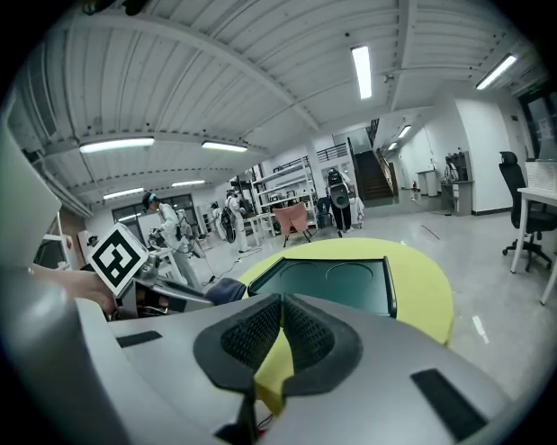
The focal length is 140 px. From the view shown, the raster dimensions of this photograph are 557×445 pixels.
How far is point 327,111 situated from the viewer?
270.8 centimetres

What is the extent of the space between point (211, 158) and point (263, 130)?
1875 mm

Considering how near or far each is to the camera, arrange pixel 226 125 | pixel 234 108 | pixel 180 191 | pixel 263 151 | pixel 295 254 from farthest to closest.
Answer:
pixel 180 191, pixel 263 151, pixel 226 125, pixel 234 108, pixel 295 254

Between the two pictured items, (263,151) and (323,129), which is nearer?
(323,129)

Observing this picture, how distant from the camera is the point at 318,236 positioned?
305.1cm

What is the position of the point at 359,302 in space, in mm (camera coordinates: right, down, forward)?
(109, 108, 150)

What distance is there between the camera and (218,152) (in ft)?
11.906

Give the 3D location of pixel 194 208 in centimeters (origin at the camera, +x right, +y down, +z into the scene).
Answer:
(-359.1, -63.7, 535.7)

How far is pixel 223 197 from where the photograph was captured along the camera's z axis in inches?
227.12

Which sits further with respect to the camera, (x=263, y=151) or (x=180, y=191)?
(x=180, y=191)

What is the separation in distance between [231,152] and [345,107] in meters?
3.370

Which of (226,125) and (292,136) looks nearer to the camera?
(226,125)

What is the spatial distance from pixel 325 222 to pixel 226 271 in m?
2.718

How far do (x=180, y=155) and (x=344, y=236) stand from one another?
451.0 centimetres

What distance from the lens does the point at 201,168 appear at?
169.14 inches

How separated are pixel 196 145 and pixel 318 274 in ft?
11.711

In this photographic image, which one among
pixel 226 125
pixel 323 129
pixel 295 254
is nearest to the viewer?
pixel 295 254

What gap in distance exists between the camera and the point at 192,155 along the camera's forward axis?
130.33 inches

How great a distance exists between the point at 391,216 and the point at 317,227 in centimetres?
204.7

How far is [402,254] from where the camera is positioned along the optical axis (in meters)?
0.323

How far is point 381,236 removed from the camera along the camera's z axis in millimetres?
2029

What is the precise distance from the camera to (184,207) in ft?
17.040

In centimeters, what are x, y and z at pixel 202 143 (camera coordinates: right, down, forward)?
(-158.6, -166.6, 245.3)
